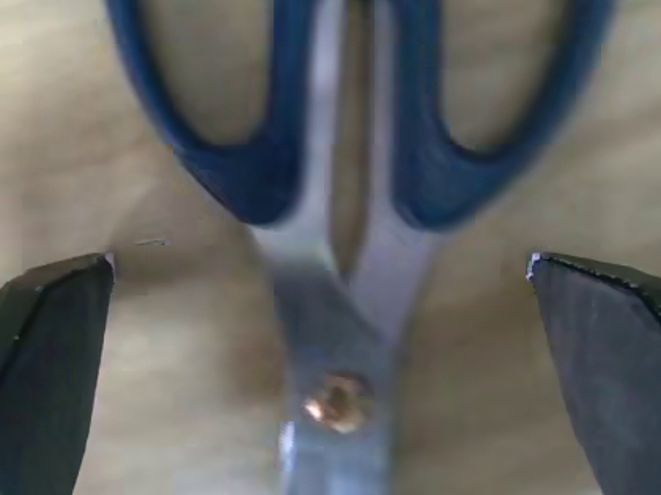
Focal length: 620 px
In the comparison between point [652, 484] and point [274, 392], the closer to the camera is point [652, 484].
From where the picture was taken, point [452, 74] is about 9.8cm away.
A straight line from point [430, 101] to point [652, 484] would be 5.9cm long.
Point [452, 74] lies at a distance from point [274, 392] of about 6.1cm.
